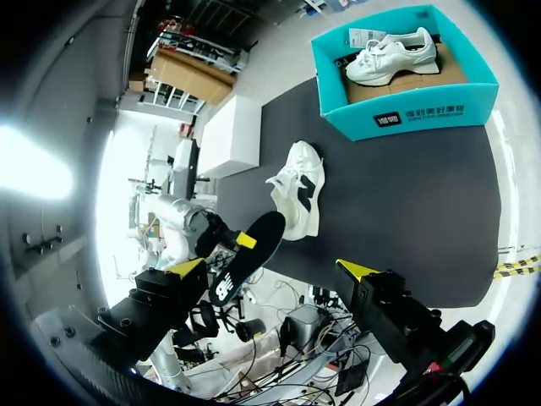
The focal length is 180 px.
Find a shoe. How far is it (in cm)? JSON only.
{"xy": [296, 187], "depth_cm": 46.2}
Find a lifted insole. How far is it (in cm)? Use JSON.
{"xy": [246, 258], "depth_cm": 36.7}
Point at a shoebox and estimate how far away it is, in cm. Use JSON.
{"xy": [406, 111], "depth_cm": 23.6}
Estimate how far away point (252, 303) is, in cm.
191.0
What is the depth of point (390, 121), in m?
0.288
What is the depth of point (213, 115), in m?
3.410
